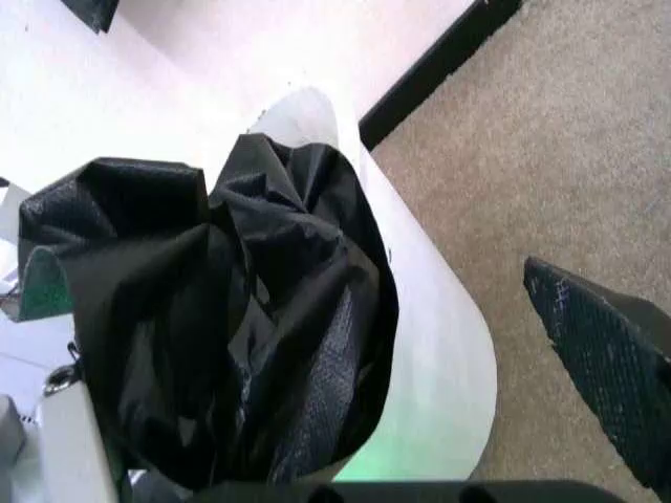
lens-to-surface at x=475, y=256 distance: 0.417 meters
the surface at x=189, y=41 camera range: 0.493 meters
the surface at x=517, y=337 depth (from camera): 0.352 meters
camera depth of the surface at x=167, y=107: 0.550 meters
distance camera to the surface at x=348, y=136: 0.186 meters
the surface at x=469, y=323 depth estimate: 0.316 meters
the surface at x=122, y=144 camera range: 0.587 meters
